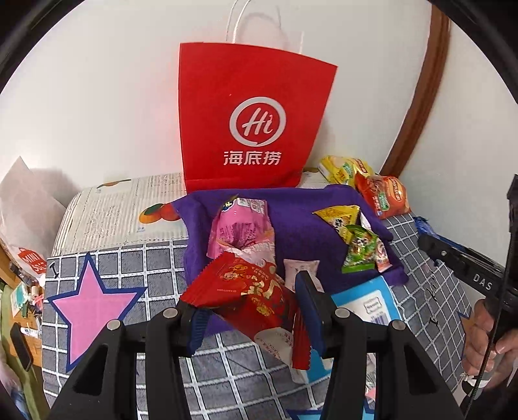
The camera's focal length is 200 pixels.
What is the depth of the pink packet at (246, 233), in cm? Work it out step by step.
Real size ≈ 8.3 cm
Endpoints: (211, 228), (274, 237)
Apparent size = √((274 - 211)² + (237 - 228)²) = 64 px
Depth = focal length · real size / apparent size = 200 · 8.3 / 64 = 25.9 cm
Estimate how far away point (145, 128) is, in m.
0.309
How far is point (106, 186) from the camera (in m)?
0.342
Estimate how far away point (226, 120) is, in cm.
24.9
